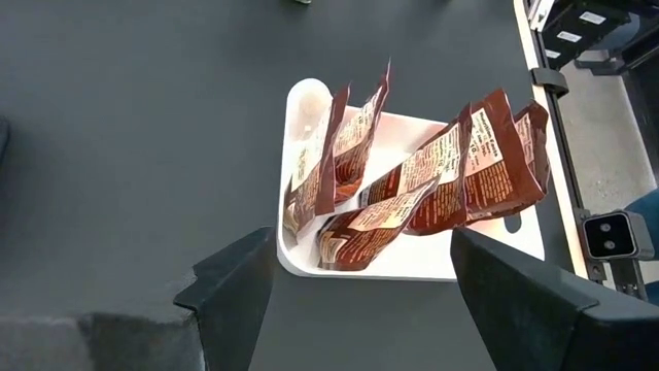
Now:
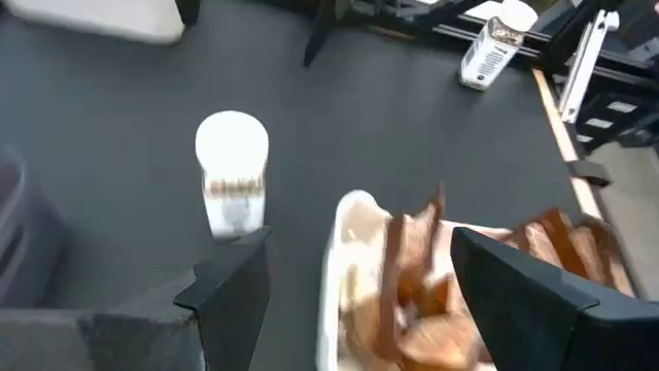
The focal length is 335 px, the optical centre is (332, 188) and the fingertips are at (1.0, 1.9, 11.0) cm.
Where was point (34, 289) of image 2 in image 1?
out of view
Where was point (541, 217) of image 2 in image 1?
[484, 99]
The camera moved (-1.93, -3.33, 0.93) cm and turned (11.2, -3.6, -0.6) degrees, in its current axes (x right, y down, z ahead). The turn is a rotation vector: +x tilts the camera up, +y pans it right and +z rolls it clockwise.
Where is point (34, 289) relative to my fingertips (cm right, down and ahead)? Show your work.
In image 1: out of view, so can't triangulate
Depth ≈ 22.2 cm
Right of the camera ≈ -20.0 cm
Down from the camera ≈ 6.7 cm
Offset = (right, down, depth) - fingertips = (-20.0, 6.7, 22.2) - (1.0, 1.9, 11.0) = (-21.0, 4.8, 11.2) cm
Would closing now pinch that exact spot? no
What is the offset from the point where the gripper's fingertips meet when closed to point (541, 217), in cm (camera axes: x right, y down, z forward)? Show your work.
In image 1: (484, 99)
Lens distortion: small
Without the rotation = (484, 99) rotated by (-11.2, 3.6, 0.6) degrees = (505, 167)
Parallax in y = 167 - 217 = -50 px
Pixels from centre = 167 - 188 = -21 px
Depth = (focal length × move down - pixels from centre × move ahead) / parallax = (335 × (-3.33) - (-21) × 0.93) / (-50) = (-1115.55 - (-19.53)) / (-50) = -1096.02 / (-50) = 21.9 cm
Right of the camera ≈ 13.8 cm
Down from the camera ≈ 1.9 cm
Offset = (right, down, depth) - fingertips = (13.8, 1.9, 21.9) - (1.0, 1.9, 11.0) = (12.8, 0.0, 10.9) cm
Would closing now pinch that exact spot? no
